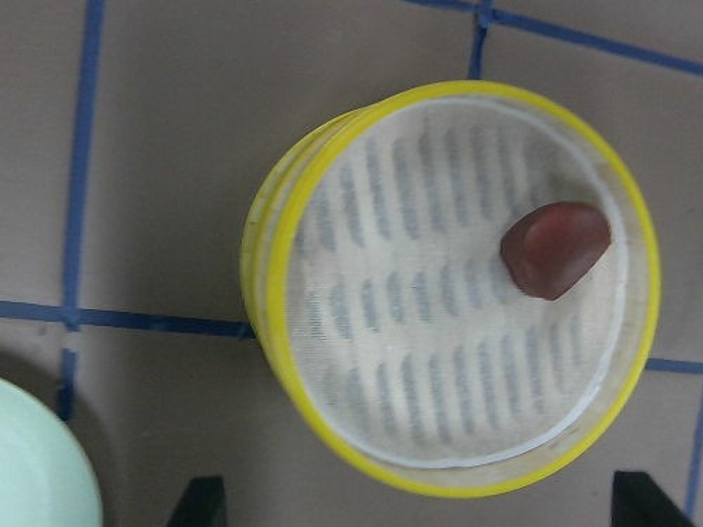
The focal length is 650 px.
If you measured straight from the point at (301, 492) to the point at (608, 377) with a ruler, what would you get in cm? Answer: 22.0 cm.
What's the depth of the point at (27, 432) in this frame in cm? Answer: 40.0 cm.
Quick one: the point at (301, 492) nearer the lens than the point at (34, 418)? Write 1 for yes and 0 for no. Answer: 0
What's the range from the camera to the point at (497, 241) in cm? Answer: 38.6 cm.
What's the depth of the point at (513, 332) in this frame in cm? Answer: 39.0 cm.
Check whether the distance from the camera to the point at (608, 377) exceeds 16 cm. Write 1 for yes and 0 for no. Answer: 1
